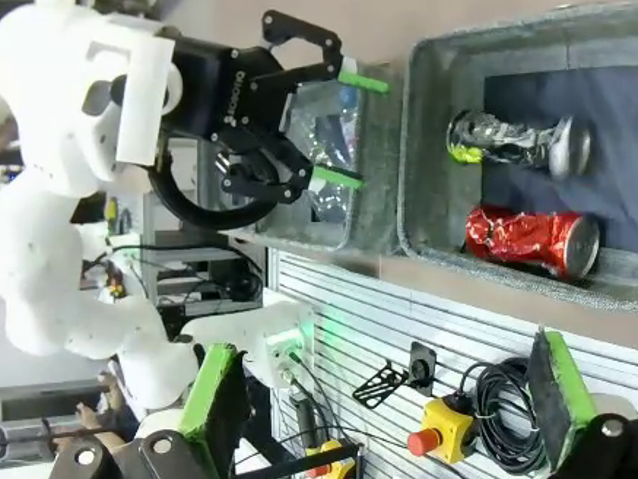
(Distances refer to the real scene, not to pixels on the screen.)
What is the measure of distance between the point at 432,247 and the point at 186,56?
32.2 centimetres

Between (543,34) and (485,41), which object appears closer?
(543,34)

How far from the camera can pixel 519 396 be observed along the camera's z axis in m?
0.657

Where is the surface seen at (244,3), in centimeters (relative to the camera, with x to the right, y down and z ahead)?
(-16.6, -49.5, 104.2)

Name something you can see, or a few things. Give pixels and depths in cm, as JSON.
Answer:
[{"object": "basket", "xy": [548, 24], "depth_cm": 37.7}]

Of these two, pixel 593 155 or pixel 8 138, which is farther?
pixel 8 138

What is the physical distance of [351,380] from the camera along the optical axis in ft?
3.364

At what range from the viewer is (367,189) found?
566 millimetres

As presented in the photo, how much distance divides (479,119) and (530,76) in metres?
0.069

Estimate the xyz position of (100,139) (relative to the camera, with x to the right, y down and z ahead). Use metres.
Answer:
(-0.158, -0.069, 0.354)

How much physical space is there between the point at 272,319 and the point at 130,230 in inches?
64.02

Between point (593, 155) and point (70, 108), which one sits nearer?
point (70, 108)

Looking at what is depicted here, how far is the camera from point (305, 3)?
2.732 ft

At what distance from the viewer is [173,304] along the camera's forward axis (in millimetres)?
2521

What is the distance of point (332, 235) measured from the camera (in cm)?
74.0

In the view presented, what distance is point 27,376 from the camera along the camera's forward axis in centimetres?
531.9

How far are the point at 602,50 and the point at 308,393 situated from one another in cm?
93.6

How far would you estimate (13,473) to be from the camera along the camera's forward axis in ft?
10.755
